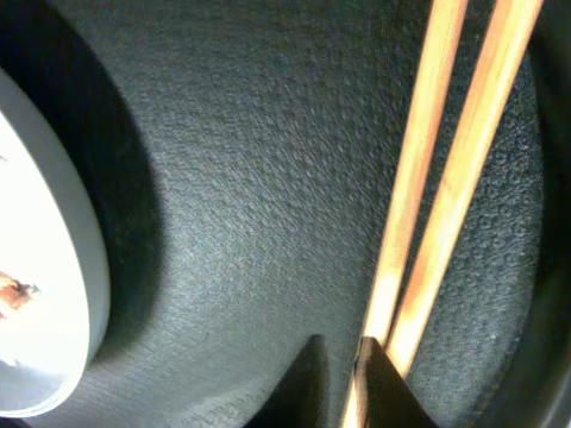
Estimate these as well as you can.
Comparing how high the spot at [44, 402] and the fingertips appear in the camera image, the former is lower.
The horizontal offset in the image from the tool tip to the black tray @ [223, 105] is 3.7 cm to the left.
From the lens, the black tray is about 12.1 cm away.
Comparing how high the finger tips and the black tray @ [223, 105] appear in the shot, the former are lower.
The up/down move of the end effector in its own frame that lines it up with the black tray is 5.2 cm up.
